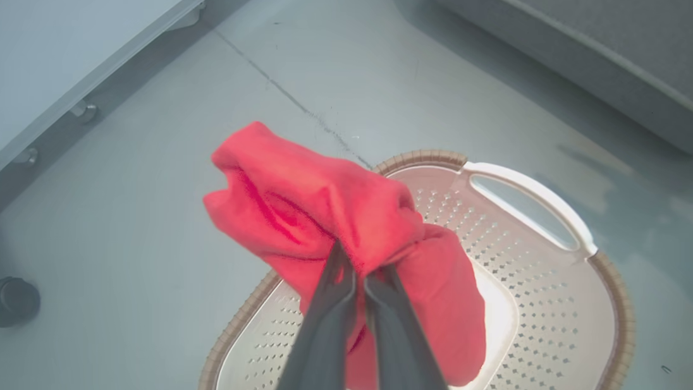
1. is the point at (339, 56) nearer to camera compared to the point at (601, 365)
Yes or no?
No
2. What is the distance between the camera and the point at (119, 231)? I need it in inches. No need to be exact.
Roughly 17 inches
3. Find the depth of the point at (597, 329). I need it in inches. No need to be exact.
Roughly 8 inches
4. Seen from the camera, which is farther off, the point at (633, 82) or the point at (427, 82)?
The point at (427, 82)
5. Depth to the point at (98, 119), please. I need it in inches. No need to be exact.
Roughly 19 inches
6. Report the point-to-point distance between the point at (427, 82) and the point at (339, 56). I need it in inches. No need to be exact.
Roughly 6 inches
